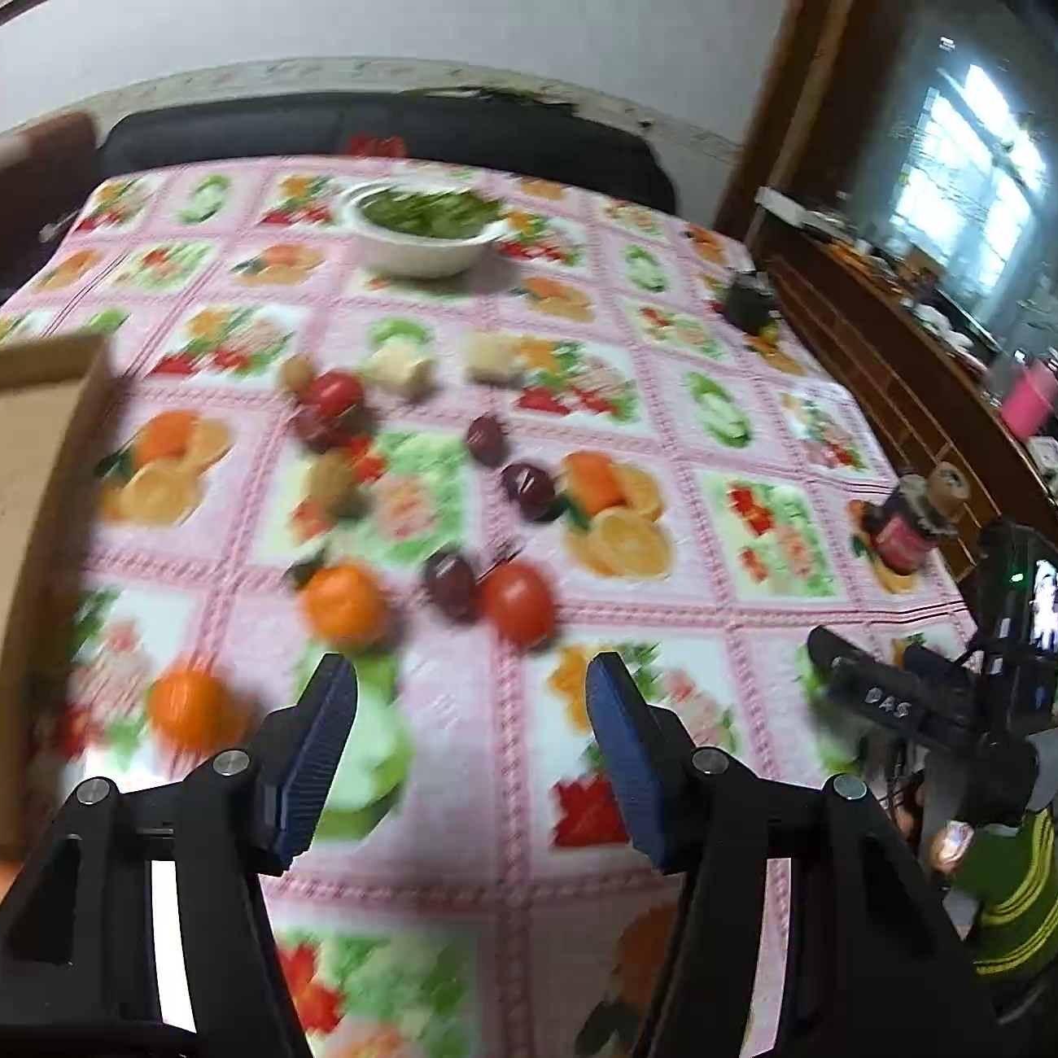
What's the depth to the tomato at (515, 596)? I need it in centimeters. roughly 19.1 cm
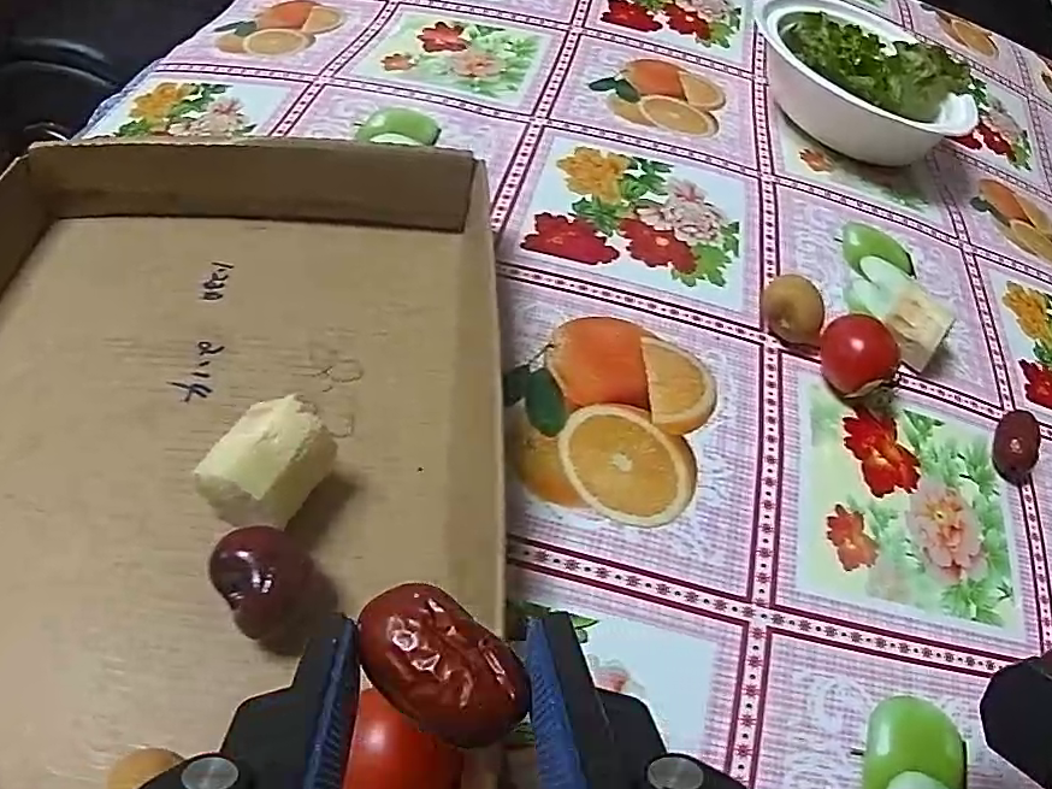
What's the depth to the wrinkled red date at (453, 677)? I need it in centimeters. roughly 11.1 cm
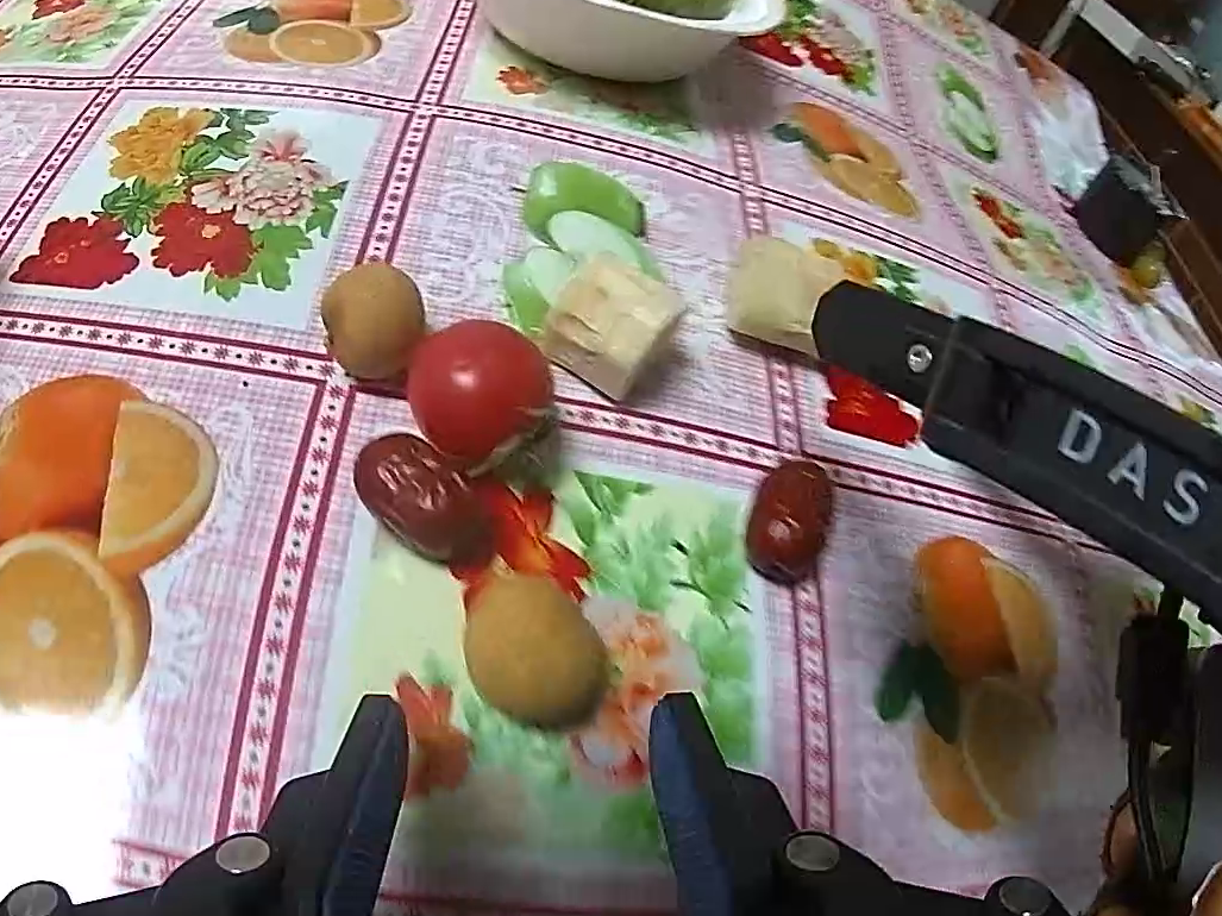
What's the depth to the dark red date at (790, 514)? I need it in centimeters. roughly 16.4 cm
